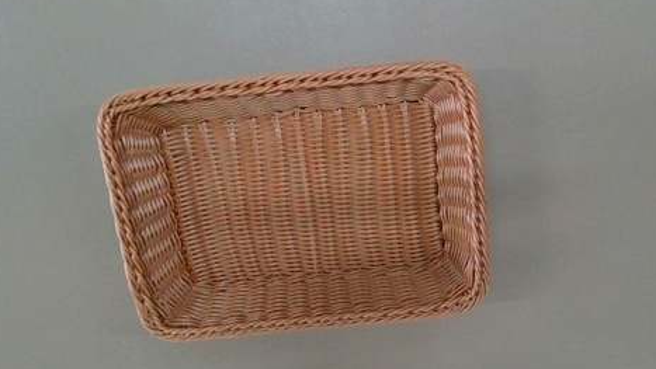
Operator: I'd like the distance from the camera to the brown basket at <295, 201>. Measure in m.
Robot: 0.563
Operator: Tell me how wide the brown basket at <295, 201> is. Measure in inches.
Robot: 9.5
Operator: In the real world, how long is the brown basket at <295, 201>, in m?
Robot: 0.343
